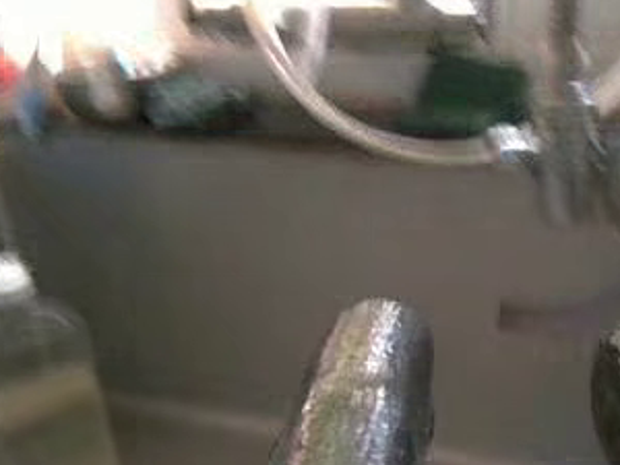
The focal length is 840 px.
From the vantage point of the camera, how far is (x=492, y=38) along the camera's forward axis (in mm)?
488

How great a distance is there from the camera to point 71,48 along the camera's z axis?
0.61 m

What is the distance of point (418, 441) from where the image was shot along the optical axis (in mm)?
70

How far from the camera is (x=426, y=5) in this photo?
47.6cm

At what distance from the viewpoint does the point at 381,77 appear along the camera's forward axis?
52.3 cm

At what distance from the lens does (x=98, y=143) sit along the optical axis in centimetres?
58.5

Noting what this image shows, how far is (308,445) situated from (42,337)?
51.4 cm

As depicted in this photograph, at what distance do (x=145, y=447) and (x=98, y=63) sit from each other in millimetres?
280

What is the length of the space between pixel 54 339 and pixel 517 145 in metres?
0.34

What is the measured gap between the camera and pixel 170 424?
648mm

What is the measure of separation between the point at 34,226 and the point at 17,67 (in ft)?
0.38

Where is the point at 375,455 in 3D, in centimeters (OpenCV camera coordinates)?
(0.5, 1.7, 6.3)

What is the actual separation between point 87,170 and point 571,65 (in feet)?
1.23

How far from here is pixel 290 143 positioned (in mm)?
524

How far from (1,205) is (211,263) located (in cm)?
17.0

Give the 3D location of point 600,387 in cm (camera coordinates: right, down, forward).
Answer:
(3.3, 1.8, 9.1)

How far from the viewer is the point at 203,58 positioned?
568 mm

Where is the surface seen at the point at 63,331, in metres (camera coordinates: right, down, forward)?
(-0.160, 0.066, 0.554)
